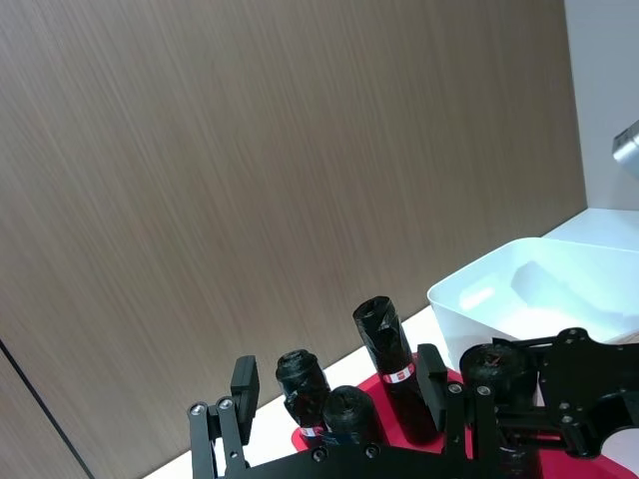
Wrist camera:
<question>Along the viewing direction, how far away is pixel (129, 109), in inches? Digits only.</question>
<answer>17.9</answer>
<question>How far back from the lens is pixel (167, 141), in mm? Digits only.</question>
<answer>476</answer>
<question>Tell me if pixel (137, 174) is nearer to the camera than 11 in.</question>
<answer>No.</answer>
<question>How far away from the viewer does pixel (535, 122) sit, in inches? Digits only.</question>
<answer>28.7</answer>
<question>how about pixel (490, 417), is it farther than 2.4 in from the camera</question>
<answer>Yes.</answer>
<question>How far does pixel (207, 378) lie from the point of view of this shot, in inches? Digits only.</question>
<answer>20.7</answer>
